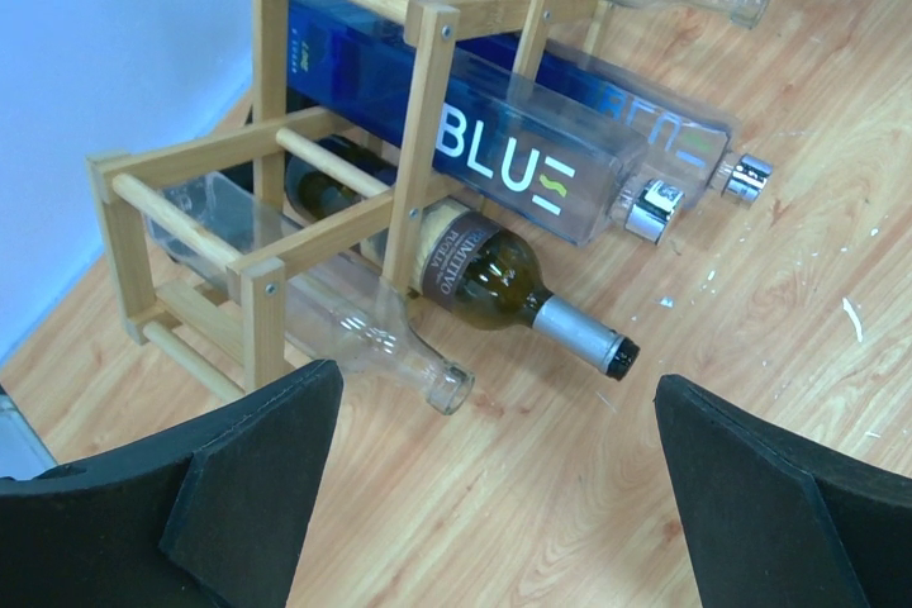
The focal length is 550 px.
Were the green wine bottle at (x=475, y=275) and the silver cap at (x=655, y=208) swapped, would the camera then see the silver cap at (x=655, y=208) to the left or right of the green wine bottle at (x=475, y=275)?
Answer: left
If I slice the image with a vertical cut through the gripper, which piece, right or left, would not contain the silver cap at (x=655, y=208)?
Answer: left
